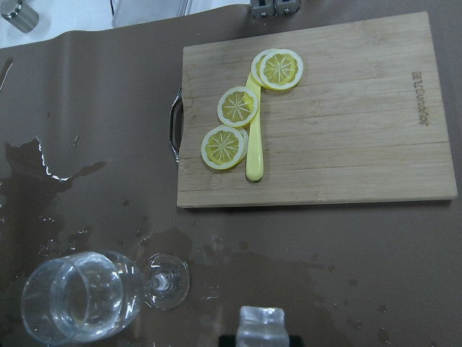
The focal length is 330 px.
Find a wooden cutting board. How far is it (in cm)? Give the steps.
Pixel: (358, 134)
Opposite edges: (184, 115), (443, 105)
Apparent size = √((443 - 184)² + (115 - 105)²) = 259 px
True size ≈ 32.3 cm
Depth = focal length × true size / apparent size = 330 × 32.3 / 259 = 41.2 cm
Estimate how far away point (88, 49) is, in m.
0.561
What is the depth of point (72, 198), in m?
0.501
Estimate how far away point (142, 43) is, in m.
0.536
